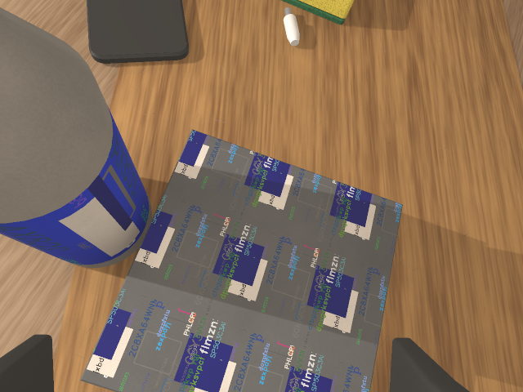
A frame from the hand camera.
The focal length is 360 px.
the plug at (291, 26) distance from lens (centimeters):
29.9
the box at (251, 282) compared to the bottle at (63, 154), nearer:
bottle
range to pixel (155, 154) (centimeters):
25.6
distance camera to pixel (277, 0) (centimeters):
32.1
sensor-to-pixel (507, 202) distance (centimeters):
28.9
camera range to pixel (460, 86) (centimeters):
32.1
